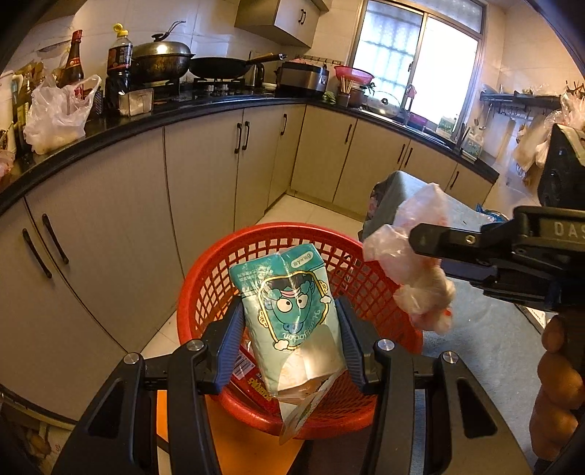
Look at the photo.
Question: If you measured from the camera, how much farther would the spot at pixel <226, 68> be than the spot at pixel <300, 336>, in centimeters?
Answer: 63.6

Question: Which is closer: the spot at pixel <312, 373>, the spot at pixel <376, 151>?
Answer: spot at pixel <312, 373>

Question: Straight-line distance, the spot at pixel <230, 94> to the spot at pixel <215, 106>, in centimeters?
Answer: 25.5

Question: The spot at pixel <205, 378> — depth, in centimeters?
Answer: 6.3

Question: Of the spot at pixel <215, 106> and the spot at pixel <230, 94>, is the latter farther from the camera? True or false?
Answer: true

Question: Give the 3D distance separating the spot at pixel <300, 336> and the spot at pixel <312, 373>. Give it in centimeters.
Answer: 2.0

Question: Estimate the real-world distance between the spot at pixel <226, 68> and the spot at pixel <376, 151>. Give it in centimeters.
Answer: 103.5

